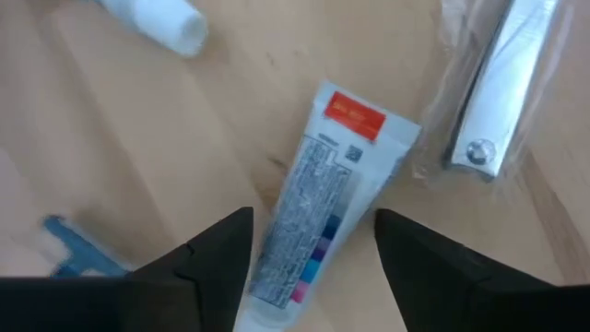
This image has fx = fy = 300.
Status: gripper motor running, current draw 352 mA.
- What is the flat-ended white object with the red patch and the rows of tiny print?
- It looks like a small squeeze tube, such as toothpaste or cream.
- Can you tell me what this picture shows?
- A white tube with a red patch lies on a light tan surface between two dark gripper fingers, with a shiny metal item in clear plastic, a blue object and a white object around it.
- In the wrist camera's image, what's the vertical gap between the red label at (x=355, y=115) and the gripper's pointing direction? Answer in a sentence.
- The red label at (x=355, y=115) is 0.037 metres up.
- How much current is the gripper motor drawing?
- The gripper motor is drawing 352 mA.
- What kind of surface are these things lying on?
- They are lying on a light tan surface that looks like wood.
